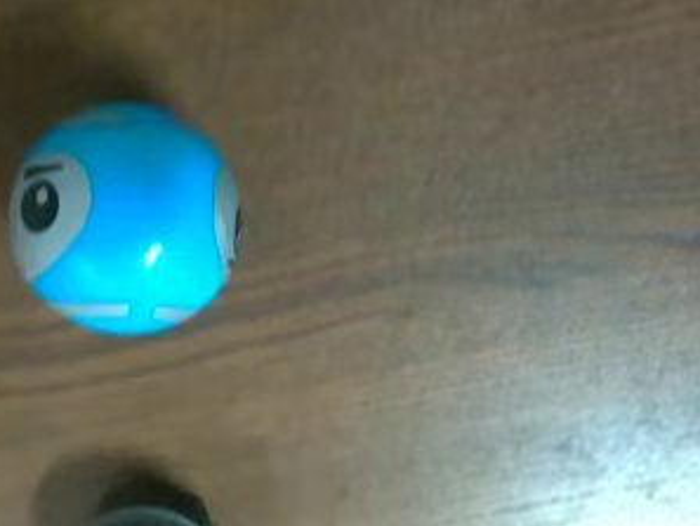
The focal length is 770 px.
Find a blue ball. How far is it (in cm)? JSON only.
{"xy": [126, 194], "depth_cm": 17.8}
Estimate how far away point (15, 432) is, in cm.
25.3
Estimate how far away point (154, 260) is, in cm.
18.3
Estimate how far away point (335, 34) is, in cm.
22.3
